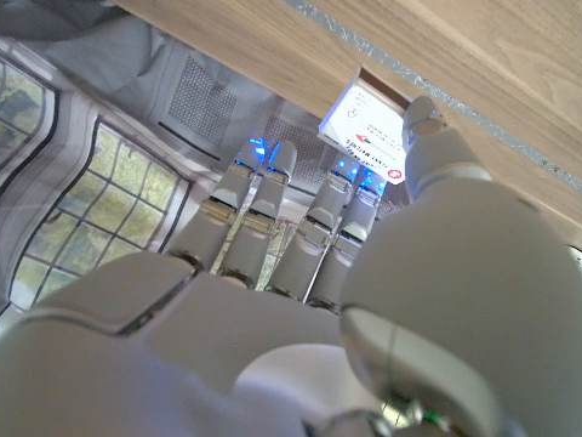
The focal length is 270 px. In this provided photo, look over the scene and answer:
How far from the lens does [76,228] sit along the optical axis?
17.42 inches

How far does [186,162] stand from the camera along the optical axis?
1.729 ft

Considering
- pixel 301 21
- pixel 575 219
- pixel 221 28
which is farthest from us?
pixel 575 219

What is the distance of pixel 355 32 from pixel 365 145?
0.757 feet

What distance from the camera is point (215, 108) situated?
0.541 meters

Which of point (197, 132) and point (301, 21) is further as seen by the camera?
point (197, 132)

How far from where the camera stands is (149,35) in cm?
50.9

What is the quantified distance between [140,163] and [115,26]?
8.90 inches

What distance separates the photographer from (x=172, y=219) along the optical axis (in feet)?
1.649

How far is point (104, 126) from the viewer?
0.457 m

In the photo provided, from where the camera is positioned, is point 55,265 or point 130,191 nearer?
point 55,265

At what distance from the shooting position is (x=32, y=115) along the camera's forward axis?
1.512 ft

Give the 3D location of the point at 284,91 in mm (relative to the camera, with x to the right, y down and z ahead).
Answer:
(-12, -223, 522)

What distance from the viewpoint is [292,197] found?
1.778 feet

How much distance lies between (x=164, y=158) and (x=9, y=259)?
26.3cm

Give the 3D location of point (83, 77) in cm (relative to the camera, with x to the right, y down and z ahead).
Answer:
(-33.7, -21.1, 45.8)

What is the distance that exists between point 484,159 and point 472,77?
0.207 metres
